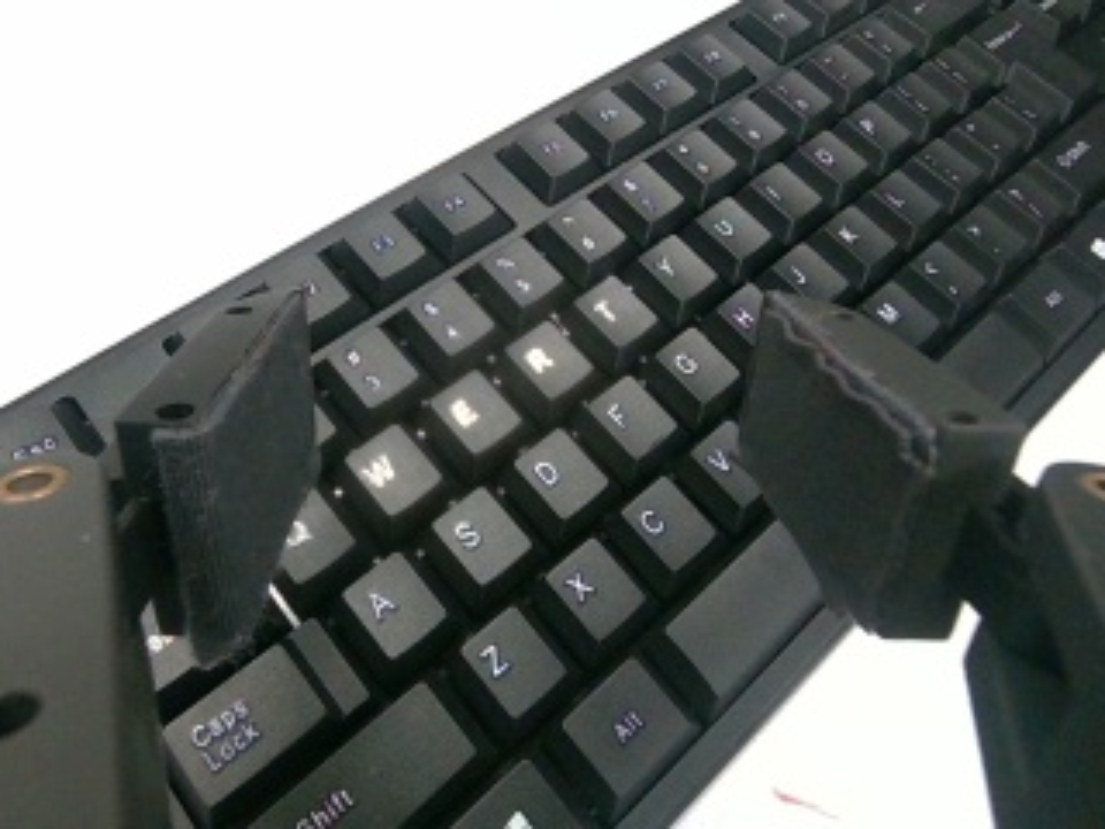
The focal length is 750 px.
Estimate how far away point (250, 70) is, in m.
0.20
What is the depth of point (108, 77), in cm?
19.6
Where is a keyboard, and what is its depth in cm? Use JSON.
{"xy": [902, 160], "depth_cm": 19.3}
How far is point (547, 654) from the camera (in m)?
0.12
